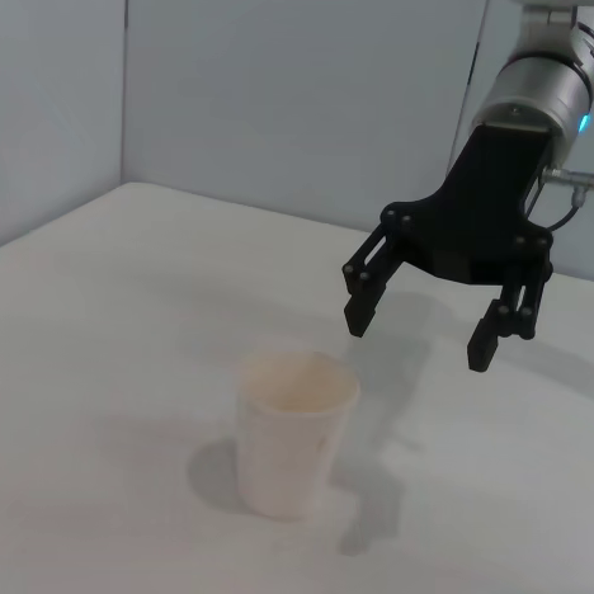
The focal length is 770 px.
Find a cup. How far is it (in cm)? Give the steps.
Pixel: (297, 430)
Endpoints: (253, 509), (313, 352)
Size in the image = √((313 − 253)² + (509 − 352)²) = 168 px
Physical size ≈ 9.9 cm
Distance = focal length × physical size ÷ size in the image = 770 × 9.9 ÷ 168 = 45.4 cm
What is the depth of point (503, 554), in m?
0.455
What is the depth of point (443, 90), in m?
0.842
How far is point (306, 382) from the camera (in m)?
0.468
